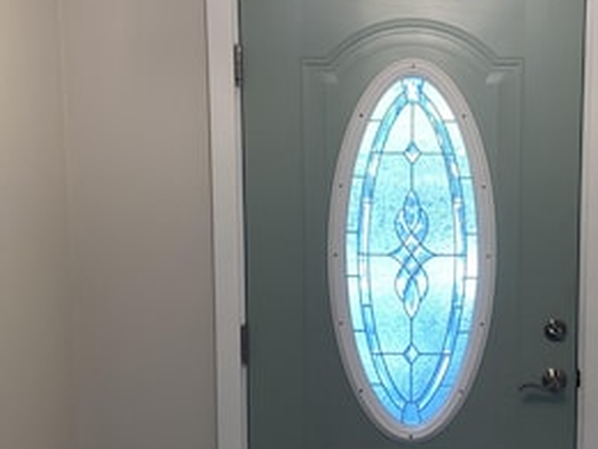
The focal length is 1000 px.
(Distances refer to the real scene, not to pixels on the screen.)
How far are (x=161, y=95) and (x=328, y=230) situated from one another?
1.88 ft

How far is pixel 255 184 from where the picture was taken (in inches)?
108

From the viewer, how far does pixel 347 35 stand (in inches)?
105

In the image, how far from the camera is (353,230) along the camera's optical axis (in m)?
2.74

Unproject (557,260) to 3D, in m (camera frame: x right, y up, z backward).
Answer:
(0.71, -0.10, -2.68)

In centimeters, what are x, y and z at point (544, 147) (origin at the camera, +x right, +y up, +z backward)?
(66, 21, -264)

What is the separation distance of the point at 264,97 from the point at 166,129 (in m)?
0.28

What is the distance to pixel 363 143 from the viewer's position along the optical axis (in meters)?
2.71

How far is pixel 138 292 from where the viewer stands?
9.25 feet

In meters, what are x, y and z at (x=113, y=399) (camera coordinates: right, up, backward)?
(-0.51, -0.49, -2.86)

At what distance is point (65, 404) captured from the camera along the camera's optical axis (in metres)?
2.79

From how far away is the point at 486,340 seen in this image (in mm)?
2725

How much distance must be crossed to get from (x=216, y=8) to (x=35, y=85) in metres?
0.50

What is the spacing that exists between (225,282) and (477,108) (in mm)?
833

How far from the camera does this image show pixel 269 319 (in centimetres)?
281

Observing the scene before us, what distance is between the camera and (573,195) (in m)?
2.65

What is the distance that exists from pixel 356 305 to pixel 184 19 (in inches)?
35.3

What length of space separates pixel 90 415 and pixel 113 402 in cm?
7
